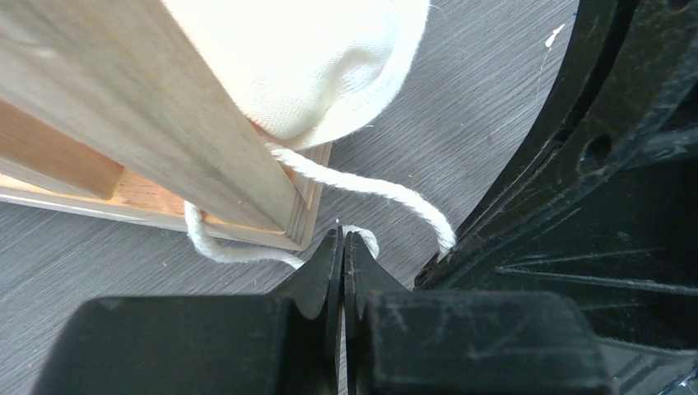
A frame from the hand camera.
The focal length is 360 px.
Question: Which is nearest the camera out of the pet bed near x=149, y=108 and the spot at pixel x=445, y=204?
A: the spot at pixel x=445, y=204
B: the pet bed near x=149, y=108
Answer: B

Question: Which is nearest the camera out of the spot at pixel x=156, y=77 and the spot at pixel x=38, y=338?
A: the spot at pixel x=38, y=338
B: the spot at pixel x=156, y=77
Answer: B

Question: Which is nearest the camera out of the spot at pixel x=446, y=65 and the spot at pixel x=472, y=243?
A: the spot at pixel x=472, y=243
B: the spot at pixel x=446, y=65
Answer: A

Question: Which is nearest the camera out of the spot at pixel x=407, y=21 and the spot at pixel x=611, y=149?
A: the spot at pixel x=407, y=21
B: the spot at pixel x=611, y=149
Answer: B

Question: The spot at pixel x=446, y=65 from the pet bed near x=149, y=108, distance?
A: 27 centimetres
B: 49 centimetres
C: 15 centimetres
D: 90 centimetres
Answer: A

